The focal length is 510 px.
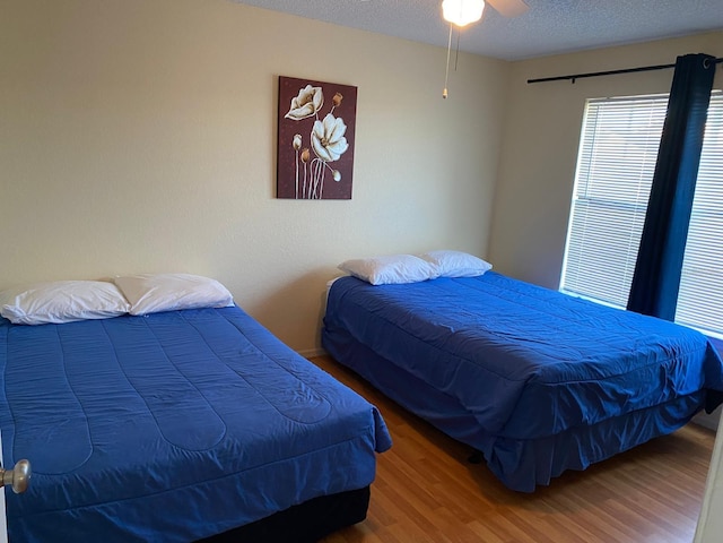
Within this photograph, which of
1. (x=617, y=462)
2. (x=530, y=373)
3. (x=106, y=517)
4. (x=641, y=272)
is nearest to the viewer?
(x=106, y=517)

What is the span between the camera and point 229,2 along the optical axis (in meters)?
3.16

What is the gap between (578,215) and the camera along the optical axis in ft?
13.2

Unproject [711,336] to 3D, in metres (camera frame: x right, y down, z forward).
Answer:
(2.22, 0.41, 3.27)

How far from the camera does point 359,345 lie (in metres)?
3.48

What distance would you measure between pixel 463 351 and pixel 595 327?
89 centimetres

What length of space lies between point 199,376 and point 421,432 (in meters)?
1.39

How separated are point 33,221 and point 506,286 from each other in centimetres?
311

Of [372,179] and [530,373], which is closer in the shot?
[530,373]

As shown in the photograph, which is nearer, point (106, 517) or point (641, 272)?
point (106, 517)

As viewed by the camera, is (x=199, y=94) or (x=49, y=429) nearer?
(x=49, y=429)

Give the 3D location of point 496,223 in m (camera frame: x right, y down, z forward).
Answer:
(1.23, -0.44, 4.68)

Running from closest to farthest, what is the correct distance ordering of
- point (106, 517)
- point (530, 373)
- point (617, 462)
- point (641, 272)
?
1. point (106, 517)
2. point (530, 373)
3. point (617, 462)
4. point (641, 272)

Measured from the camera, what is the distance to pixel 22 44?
2664 millimetres

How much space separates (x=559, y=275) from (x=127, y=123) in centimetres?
332

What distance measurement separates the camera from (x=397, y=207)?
4113 mm

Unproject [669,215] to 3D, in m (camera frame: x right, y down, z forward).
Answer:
(1.93, -0.35, 3.22)

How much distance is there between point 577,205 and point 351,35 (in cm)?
213

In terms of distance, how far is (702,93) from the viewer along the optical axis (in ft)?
10.3

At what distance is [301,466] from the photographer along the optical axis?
1.84m

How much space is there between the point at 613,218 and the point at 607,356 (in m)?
1.63

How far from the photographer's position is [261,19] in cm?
327

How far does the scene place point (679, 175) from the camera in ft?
10.4
